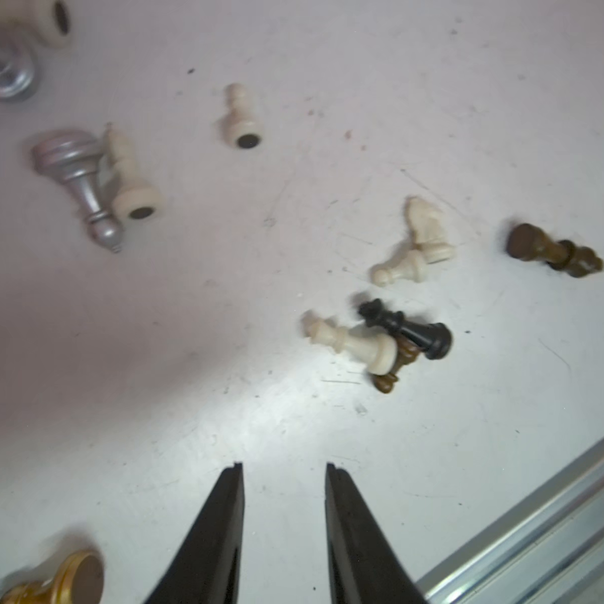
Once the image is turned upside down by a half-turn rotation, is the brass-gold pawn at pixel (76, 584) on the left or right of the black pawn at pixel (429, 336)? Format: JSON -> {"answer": "right"}
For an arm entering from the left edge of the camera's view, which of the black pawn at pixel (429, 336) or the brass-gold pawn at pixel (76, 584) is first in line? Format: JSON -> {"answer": "the brass-gold pawn"}
